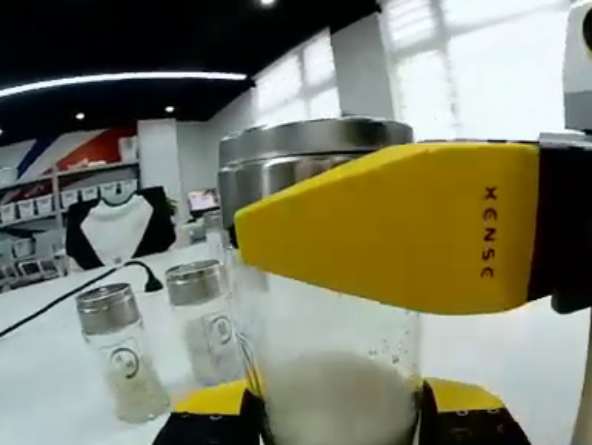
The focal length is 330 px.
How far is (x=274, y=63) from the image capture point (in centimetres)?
388.0

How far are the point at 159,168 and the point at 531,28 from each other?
199.08 inches

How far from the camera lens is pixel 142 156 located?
4707mm

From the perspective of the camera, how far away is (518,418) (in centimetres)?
11.6

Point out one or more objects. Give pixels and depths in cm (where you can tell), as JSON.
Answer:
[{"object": "steel lid", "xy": [308, 148], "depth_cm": 6.2}, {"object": "white table", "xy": [8, 428]}, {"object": "black cable", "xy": [23, 321]}]

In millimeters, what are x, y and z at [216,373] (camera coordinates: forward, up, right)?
(215, -109, -62)

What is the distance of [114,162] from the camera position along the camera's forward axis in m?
4.45

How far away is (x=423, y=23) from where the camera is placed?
86.23 inches

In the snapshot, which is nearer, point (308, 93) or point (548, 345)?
point (548, 345)

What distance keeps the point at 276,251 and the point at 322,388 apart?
42 millimetres

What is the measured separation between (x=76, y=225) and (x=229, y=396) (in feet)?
4.26

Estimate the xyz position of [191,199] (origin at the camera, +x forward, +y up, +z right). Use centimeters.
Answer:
(325.6, 24.6, -109.5)

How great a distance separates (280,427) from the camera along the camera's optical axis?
0.259 ft

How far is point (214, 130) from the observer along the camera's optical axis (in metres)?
5.47

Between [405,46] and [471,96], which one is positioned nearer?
[471,96]

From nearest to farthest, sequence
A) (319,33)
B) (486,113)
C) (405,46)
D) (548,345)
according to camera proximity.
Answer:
(548,345) → (486,113) → (405,46) → (319,33)

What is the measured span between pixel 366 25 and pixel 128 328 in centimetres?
320.3

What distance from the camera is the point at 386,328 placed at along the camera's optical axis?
70 mm
